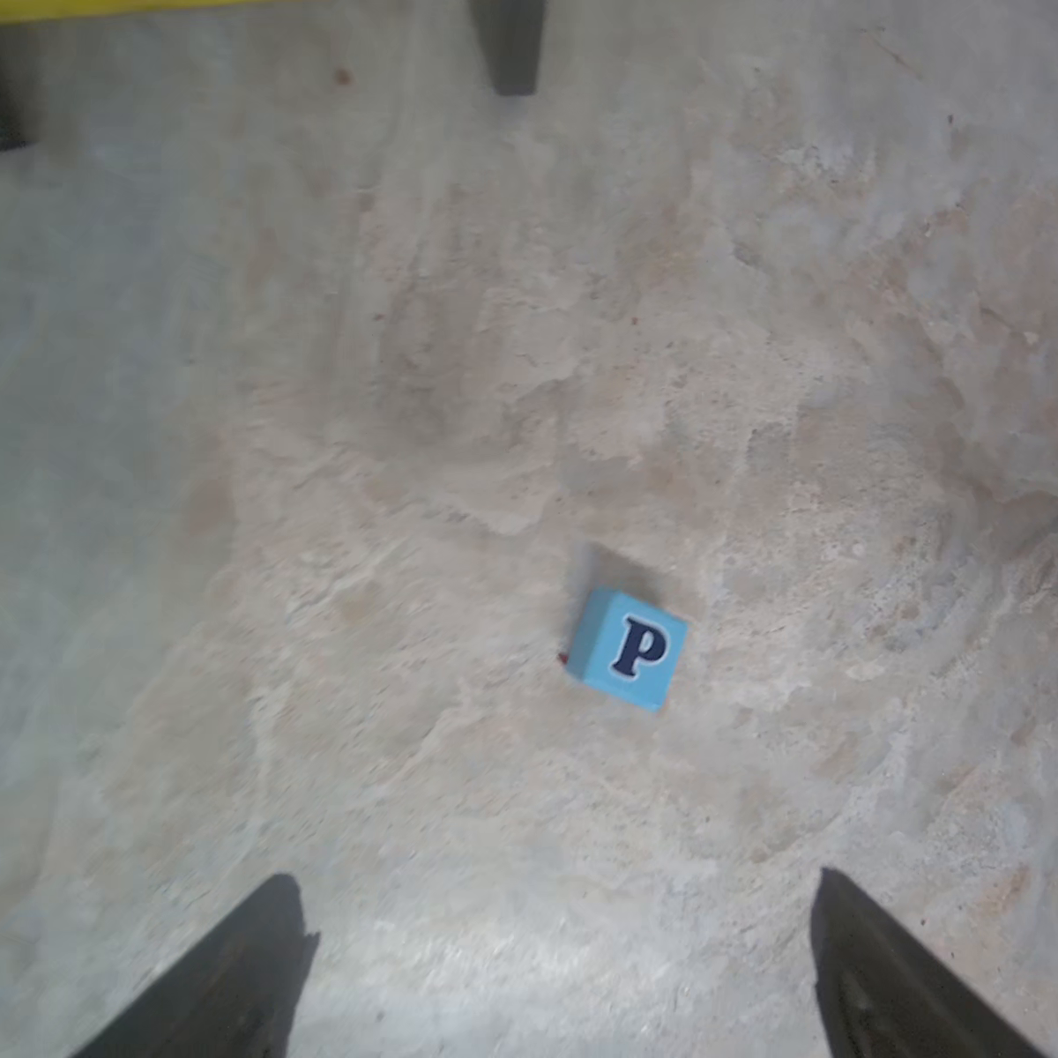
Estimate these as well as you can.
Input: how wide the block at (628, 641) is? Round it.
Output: About 0.03 metres.
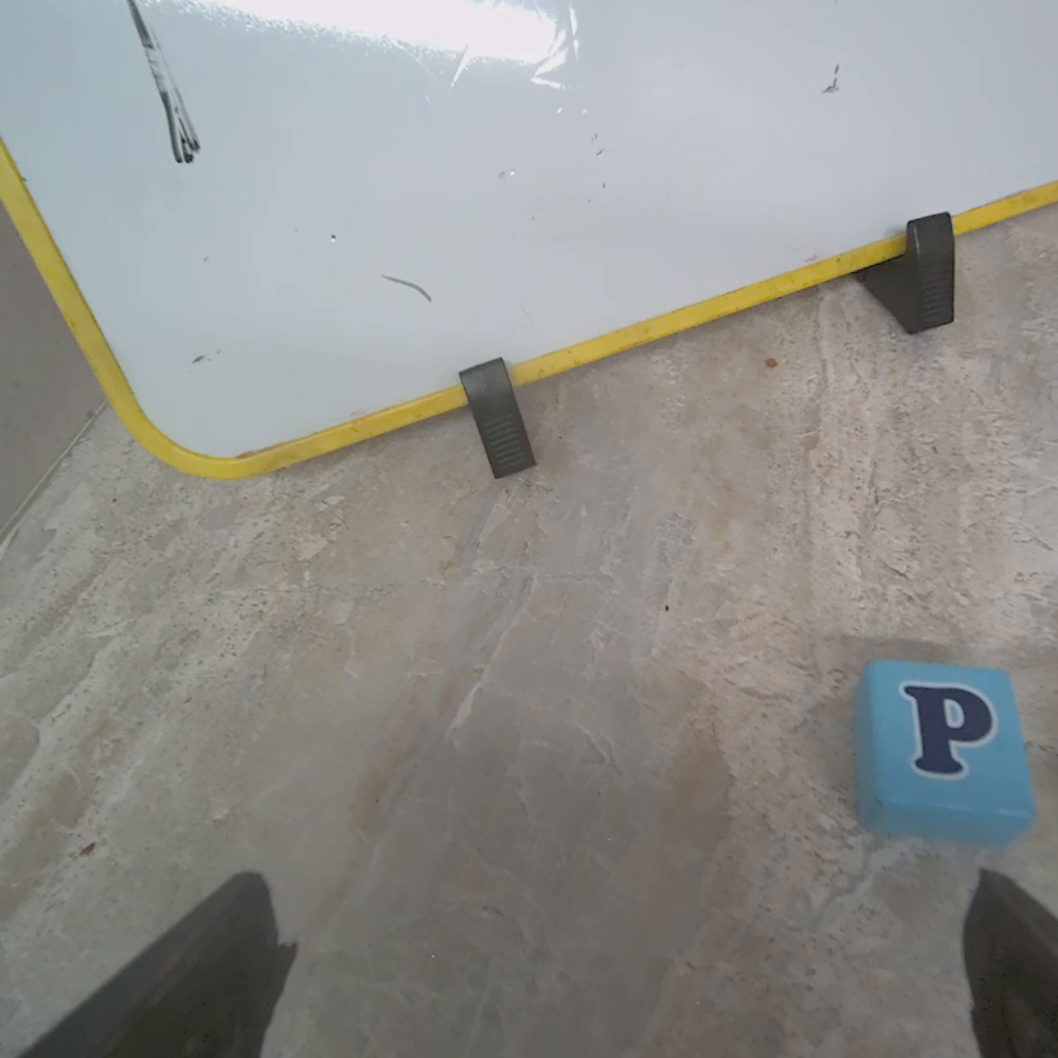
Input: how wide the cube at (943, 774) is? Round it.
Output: About 0.03 metres.
